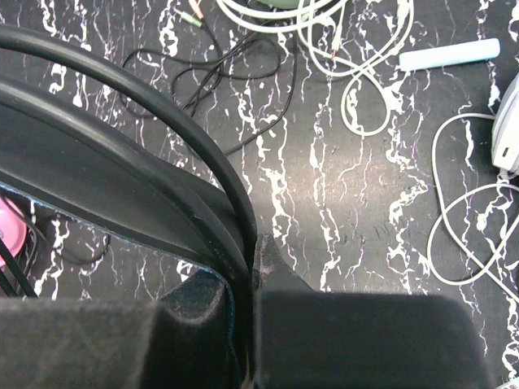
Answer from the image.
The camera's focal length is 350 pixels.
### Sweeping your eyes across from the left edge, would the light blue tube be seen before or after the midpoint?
after

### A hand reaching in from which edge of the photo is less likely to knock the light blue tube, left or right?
left

